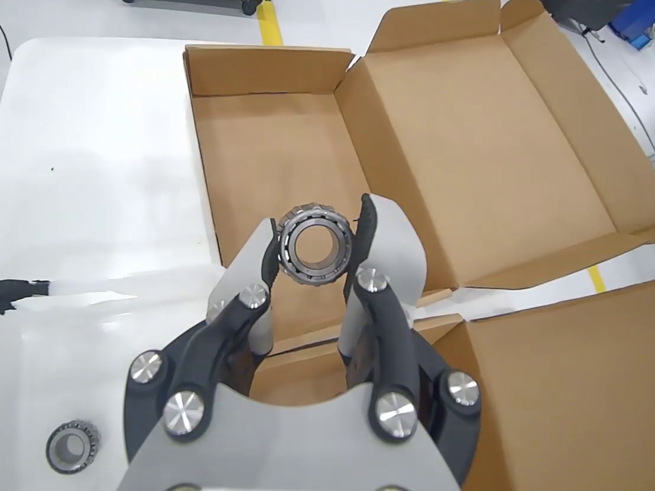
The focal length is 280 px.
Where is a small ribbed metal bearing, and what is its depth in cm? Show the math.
Location: (305, 217)
Endpoints: (314, 203), (317, 285)
Size in the image = √((317 - 314)² + (285 - 203)²) = 82 px
Actual size ≈ 3.6 cm
Depth = focal length × actual size / size in the image = 280 × 3.6 / 82 = 12.3 cm
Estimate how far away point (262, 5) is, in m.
1.347
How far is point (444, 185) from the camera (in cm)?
30.3
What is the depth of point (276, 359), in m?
0.210
